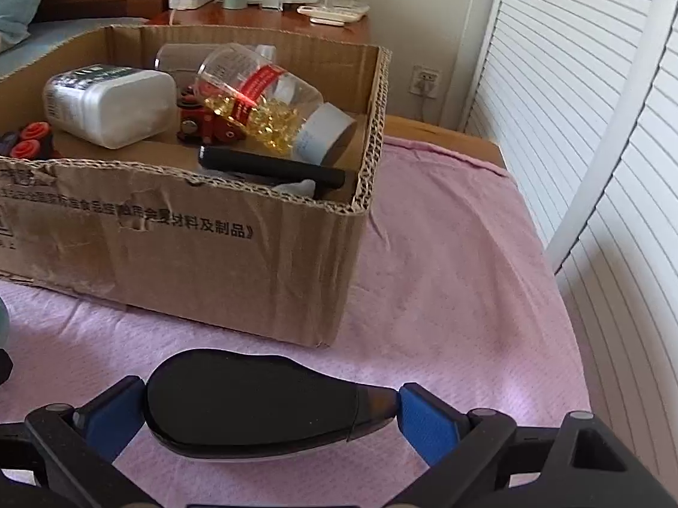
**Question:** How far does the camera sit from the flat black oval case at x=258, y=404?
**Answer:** The camera is 12.7 cm from the flat black oval case at x=258, y=404.

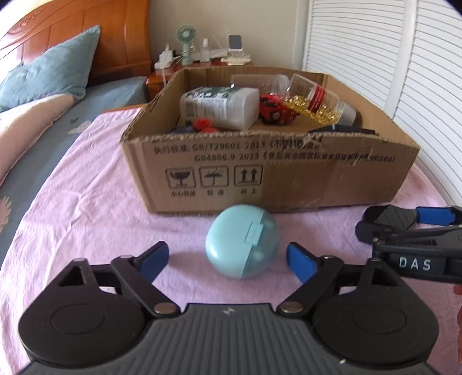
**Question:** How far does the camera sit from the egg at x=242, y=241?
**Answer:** The camera is 14.1 cm from the egg at x=242, y=241.

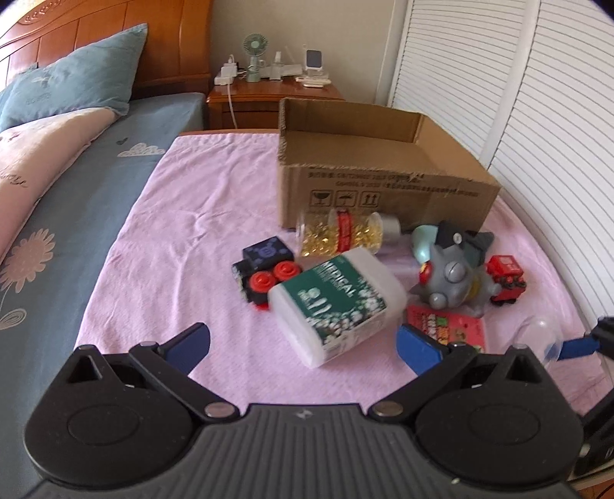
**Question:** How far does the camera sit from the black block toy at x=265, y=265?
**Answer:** The camera is 22.4 cm from the black block toy at x=265, y=265.

